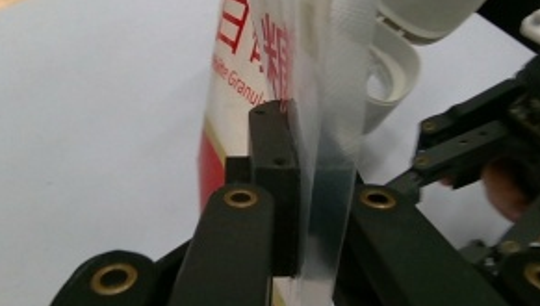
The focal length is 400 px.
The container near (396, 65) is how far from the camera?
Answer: 29.5 centimetres.
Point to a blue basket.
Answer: This image doesn't seem to have a blue basket in it.
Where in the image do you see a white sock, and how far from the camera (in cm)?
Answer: I can't see the white sock here.
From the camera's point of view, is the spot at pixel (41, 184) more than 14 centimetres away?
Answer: yes
